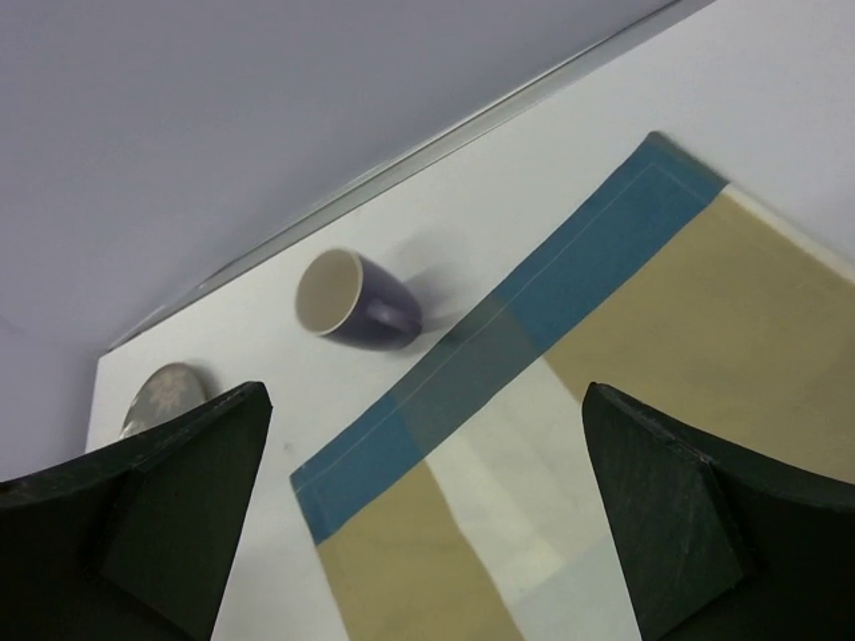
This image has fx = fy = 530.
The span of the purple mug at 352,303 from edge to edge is 2.8in.
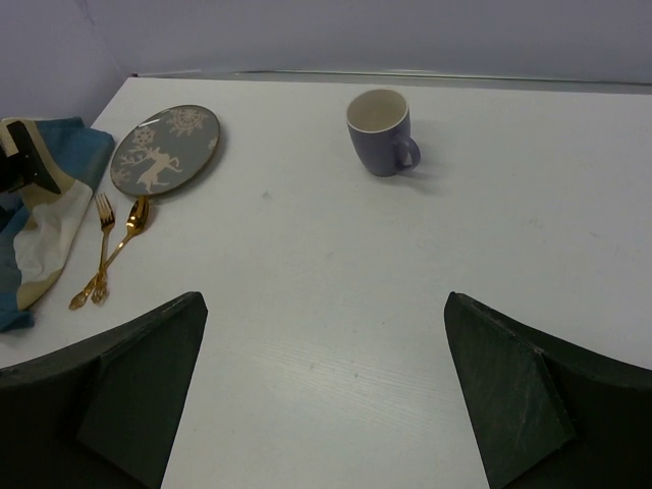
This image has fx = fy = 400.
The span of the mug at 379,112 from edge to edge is 2.9in.
